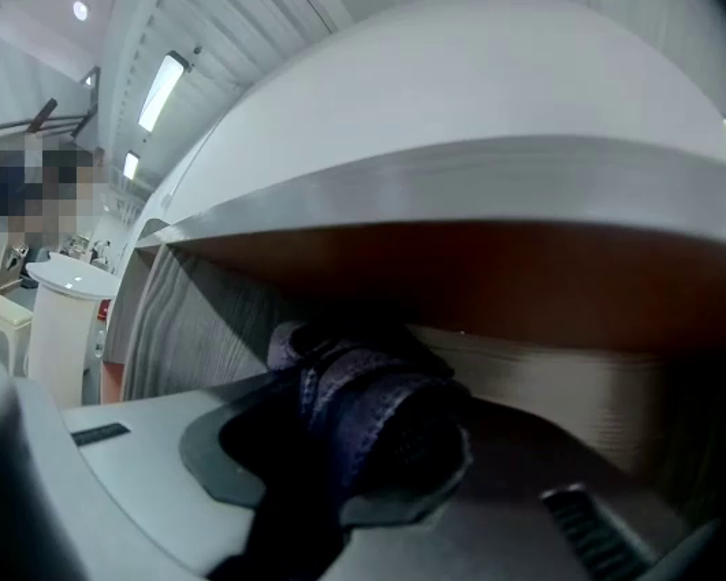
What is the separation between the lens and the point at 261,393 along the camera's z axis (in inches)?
2.92

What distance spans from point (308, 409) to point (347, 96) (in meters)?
0.480

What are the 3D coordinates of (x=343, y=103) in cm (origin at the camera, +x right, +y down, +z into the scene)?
(-2.4, -34.7, 29.6)

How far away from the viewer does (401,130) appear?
0.704 feet

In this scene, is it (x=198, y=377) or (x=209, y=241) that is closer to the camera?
(x=209, y=241)

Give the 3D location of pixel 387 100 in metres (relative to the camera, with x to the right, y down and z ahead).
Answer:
(0.048, -0.289, 0.246)

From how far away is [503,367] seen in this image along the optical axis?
12.1 centimetres

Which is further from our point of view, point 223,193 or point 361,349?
point 223,193

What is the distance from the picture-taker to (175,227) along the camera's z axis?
7.0 centimetres

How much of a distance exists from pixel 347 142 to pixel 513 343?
0.300 metres

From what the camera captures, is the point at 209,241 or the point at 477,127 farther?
the point at 477,127

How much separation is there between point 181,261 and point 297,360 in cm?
7.9

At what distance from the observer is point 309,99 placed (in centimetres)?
37.7

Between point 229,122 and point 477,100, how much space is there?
1.302m

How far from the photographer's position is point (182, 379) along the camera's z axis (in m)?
0.088

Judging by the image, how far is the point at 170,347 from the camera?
81 millimetres

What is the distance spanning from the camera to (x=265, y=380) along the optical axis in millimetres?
85

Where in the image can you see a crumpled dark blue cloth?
[380, 423]
